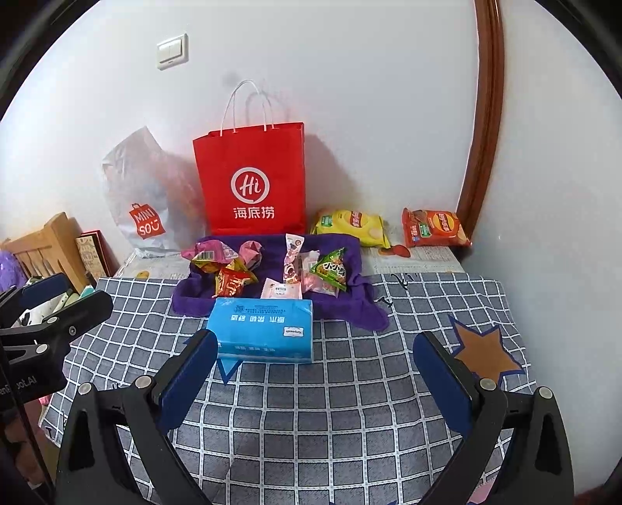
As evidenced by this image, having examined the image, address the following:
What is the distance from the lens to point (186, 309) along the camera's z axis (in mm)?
384

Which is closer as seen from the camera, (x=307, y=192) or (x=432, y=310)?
(x=432, y=310)

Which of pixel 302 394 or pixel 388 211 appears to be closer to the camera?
pixel 302 394

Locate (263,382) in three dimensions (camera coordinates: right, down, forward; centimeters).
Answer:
(-7.4, 16.8, 30.5)

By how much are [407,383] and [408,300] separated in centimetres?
16.9

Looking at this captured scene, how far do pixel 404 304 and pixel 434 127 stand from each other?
17.83 inches

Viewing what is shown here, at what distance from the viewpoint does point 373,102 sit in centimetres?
45.6

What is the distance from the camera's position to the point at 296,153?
1.394 ft

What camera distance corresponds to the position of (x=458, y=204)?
0.621 meters

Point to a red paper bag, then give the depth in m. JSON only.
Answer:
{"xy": [251, 179], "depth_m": 0.463}

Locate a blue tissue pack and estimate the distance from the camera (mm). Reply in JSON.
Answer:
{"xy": [262, 330], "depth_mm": 311}

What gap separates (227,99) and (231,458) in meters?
0.672

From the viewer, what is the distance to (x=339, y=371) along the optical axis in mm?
322

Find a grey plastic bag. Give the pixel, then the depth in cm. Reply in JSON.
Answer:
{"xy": [136, 194], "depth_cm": 40.3}

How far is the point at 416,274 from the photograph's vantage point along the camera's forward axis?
18.49 inches

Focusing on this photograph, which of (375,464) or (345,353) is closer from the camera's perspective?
(375,464)

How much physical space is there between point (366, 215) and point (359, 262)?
0.625 feet

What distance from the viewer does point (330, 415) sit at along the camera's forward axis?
0.873 feet

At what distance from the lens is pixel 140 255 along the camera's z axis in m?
0.526

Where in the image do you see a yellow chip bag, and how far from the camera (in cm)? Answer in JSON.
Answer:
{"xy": [352, 225], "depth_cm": 56.6}

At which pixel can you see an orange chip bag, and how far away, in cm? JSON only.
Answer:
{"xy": [434, 229], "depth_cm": 57.0}

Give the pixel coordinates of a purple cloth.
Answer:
(194, 295)

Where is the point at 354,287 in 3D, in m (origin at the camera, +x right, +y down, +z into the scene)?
(0.068, 0.041, 0.414)
